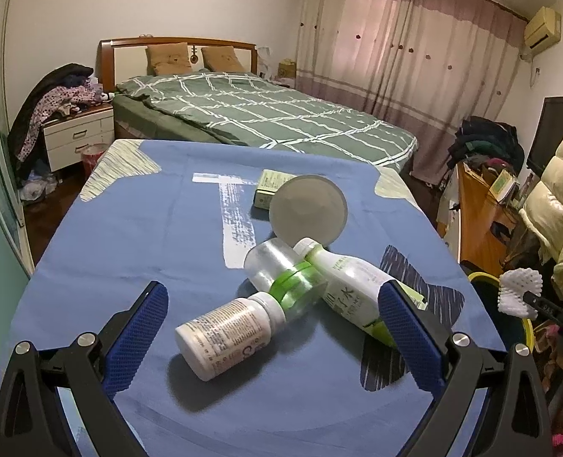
Query: What's the z-distance of the white-and-green drink bottle seen at (353, 286) from the camera in cm?
Result: 23.6
Query: Tell me how far into the scene the blue tabletop seen at (124, 240) sits, measured from the camera. (in cm)
Result: 27.7
Query: Give me the depth of pixel (482, 127). (in cm)
Result: 196.9
Query: From the camera's point of view, which is nearer: pixel (404, 107) or the white pill bottle seen at (230, 333)?
Result: white pill bottle seen at (230, 333)
Query: Distance of the paper cup seen at (308, 214) from the lens in cm?
Result: 31.8
Query: How far does pixel (146, 163) lie from the point of view of this shot in cm?
Result: 41.1
